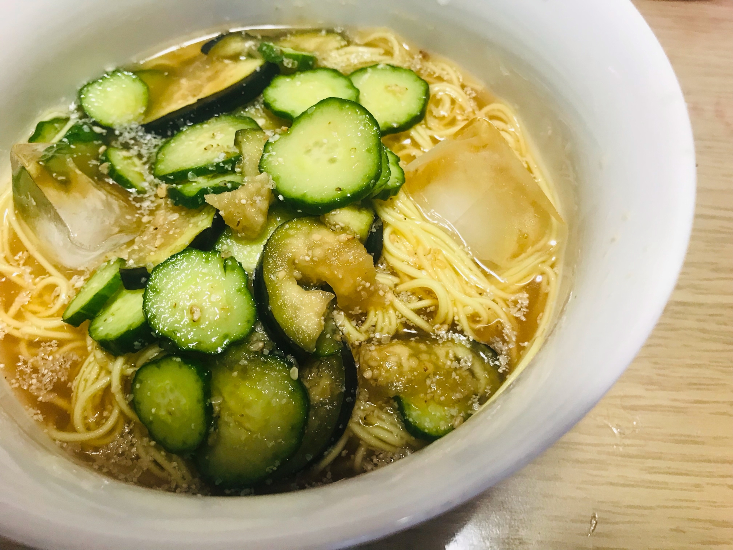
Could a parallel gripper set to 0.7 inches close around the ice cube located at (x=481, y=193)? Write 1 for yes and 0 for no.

0

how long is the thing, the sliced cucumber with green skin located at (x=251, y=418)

1.3 inches

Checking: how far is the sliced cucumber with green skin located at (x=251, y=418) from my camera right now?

5.6 inches

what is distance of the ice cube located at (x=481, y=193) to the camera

6.8 inches

